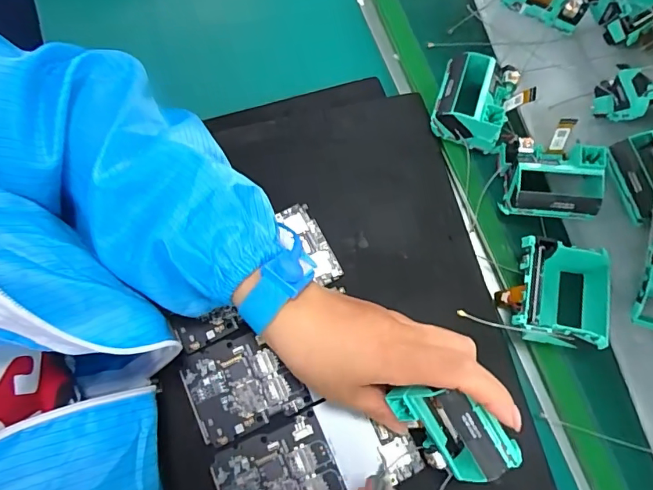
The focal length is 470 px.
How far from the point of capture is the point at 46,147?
27.6 centimetres

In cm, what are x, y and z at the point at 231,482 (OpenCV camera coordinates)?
(-6.2, 15.6, 30.6)

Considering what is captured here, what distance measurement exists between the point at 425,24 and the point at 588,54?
14.7cm

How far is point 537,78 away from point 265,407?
35.5cm

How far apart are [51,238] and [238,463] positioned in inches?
7.23

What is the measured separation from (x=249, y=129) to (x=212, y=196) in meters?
0.137

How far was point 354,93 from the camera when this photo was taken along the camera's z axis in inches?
15.95

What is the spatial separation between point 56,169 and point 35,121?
2.9 cm

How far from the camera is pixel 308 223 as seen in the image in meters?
0.359

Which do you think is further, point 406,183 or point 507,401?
point 406,183

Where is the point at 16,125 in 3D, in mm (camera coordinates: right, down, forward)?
(-175, -68, 263)

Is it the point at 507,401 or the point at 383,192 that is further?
the point at 383,192

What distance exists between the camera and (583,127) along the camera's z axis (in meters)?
0.394

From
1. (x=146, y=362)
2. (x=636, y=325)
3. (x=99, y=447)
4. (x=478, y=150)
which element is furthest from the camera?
(x=478, y=150)

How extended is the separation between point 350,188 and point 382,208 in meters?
0.030

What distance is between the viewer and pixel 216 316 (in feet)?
1.112

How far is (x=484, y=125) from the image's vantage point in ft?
1.182

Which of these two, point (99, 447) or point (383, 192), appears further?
point (383, 192)

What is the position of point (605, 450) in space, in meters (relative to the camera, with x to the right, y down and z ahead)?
(0.193, 0.142, 0.321)

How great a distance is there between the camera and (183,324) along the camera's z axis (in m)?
0.335

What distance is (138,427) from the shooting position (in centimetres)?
26.1

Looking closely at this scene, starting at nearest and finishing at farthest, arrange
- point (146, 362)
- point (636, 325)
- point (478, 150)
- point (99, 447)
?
point (99, 447) → point (146, 362) → point (636, 325) → point (478, 150)

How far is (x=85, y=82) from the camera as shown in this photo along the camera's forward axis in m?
0.294
